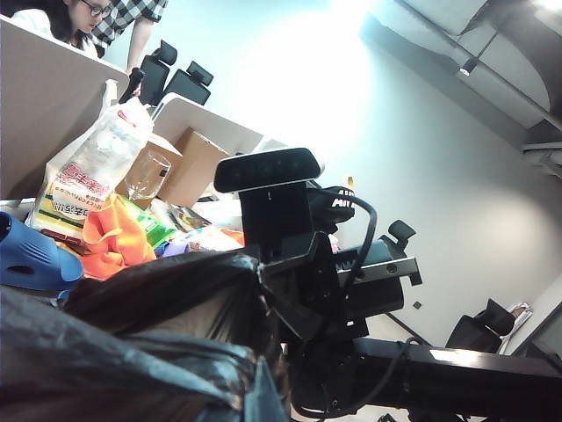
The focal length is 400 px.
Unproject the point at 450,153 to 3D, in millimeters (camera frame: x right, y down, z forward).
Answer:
(2013, -727, 4961)

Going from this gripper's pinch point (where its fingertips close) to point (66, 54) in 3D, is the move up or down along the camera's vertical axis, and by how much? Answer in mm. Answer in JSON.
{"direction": "up", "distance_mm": 298}

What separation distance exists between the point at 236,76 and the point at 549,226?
4313 mm

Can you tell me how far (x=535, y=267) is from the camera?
5.038m

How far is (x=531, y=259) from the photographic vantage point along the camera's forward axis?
5.033 metres

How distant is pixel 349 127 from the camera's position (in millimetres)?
4991

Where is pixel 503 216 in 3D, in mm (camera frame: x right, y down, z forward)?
(2686, 57, 5005)

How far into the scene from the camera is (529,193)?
4.957 m

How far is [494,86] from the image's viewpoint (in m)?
4.416

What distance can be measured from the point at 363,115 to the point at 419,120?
27.20 inches

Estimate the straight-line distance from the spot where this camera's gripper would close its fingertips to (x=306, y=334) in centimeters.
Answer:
13.2

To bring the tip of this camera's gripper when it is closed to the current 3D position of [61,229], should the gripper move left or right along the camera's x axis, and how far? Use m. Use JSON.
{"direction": "left", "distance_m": 0.408}

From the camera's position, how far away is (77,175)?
0.768m

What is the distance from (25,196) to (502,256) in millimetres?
5366

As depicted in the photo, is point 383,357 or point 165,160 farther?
point 165,160

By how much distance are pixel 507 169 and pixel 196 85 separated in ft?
12.851

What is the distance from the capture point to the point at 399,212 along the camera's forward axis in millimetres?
5070

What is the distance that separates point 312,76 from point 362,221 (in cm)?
191.6

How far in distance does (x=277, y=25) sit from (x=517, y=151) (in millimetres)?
3318

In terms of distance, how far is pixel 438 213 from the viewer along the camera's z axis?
5.042 m

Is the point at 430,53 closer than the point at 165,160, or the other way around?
the point at 165,160

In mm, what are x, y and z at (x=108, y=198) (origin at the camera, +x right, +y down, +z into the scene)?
(-358, -28, 795)

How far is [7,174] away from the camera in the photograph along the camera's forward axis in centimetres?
71.5

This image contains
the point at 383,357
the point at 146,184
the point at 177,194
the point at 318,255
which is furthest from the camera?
the point at 177,194

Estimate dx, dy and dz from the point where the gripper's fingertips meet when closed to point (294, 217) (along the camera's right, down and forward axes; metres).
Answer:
(0.013, -0.034, 0.177)

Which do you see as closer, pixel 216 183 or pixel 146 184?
pixel 216 183

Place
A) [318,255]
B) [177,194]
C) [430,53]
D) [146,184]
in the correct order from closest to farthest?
1. [318,255]
2. [146,184]
3. [177,194]
4. [430,53]
